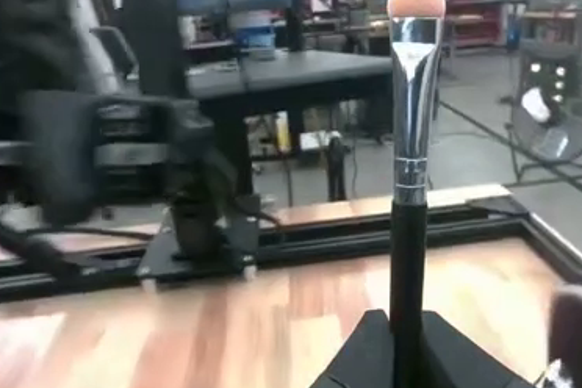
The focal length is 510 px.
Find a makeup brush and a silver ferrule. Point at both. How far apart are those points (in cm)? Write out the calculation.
Makeup brush: at (416, 2), depth ≈ 8.0 cm
Silver ferrule: at (416, 33), depth ≈ 8.1 cm
Gap in the image plane ≈ 0.5 cm
Depth gap = 8.1 - 8.0 = 0.1 cm
Total distance = √(gap in the image plane² + depth gap²) = √(0.5² + 0.1²) = 0.5 cm
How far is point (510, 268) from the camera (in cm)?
52.3
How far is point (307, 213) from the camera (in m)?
0.670
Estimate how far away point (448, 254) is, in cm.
56.1
